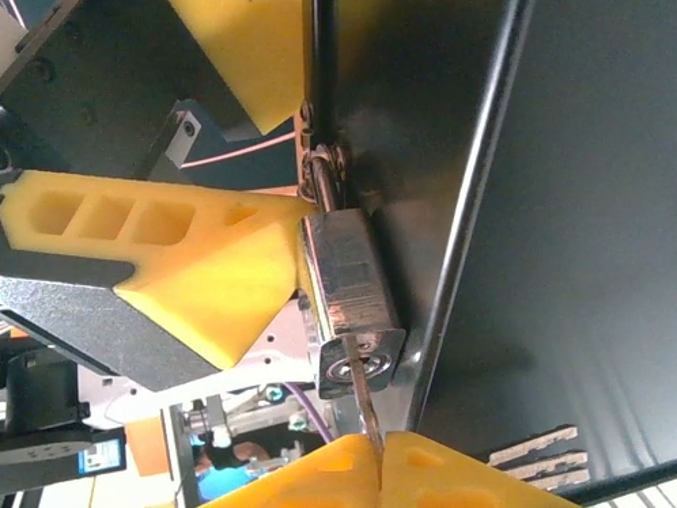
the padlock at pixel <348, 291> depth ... 0.096 metres
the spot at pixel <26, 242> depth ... 0.103 metres
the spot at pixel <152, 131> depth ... 0.180 metres
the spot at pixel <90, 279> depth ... 0.097 metres
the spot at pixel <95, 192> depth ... 0.109 metres
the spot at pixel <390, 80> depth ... 0.084 metres
